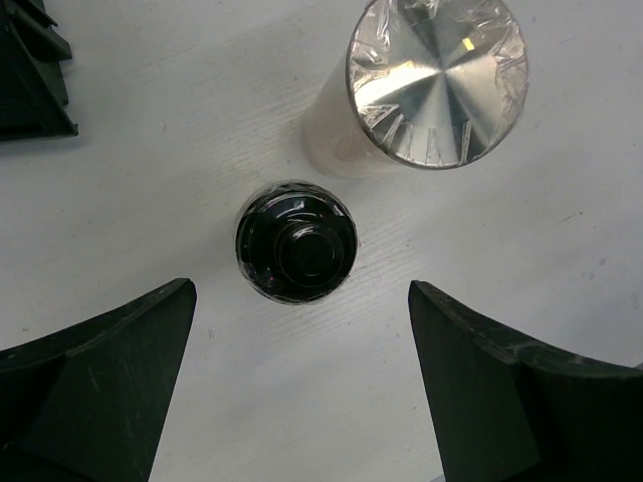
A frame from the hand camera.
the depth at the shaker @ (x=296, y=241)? 0.146 meters.
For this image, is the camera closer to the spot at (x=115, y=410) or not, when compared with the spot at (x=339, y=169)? Yes.
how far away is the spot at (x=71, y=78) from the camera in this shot 0.257 meters.
